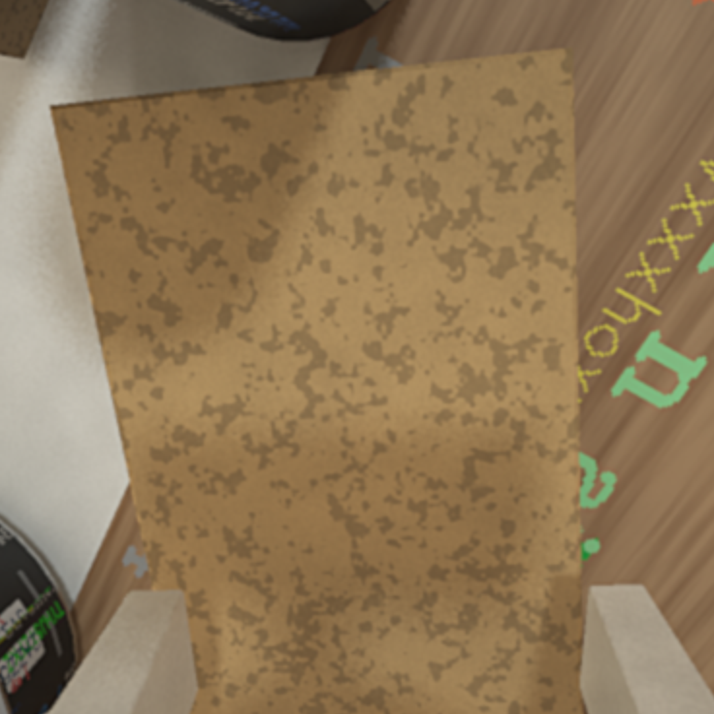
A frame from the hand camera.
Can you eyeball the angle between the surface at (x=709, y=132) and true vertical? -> roughly 90 degrees
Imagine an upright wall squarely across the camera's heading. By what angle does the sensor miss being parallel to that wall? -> roughly 71 degrees
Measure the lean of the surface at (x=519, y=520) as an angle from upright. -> roughly 90 degrees
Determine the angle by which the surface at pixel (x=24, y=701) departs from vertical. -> roughly 0 degrees
